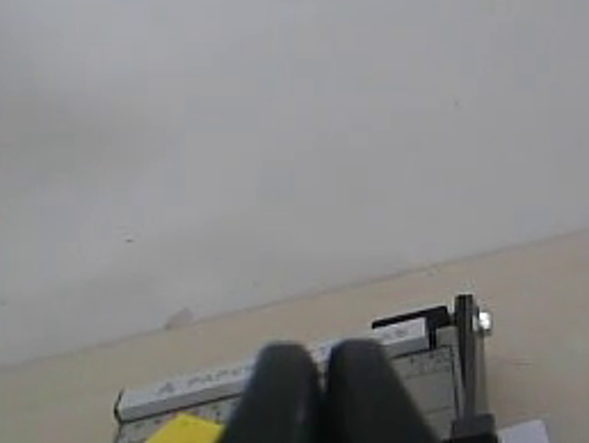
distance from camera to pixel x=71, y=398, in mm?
709
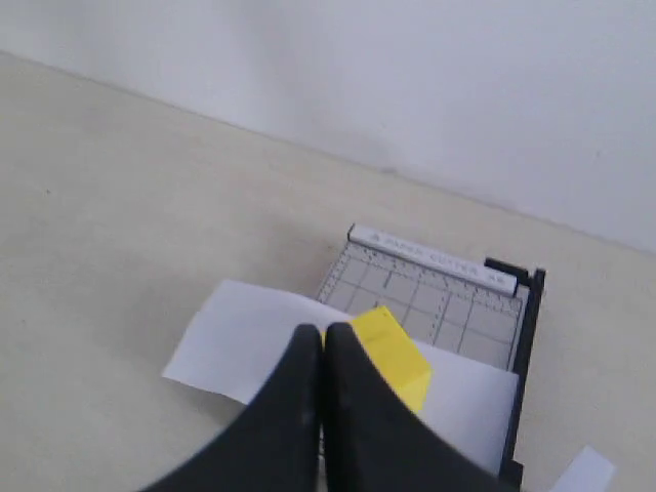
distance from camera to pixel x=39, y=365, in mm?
473
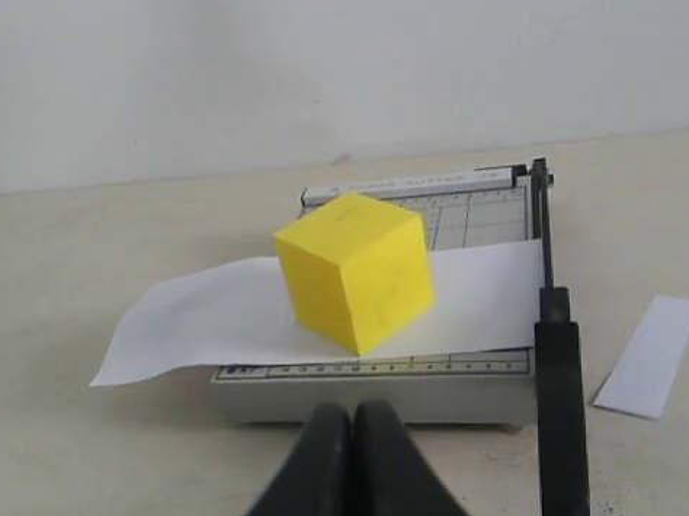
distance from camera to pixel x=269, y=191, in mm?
709
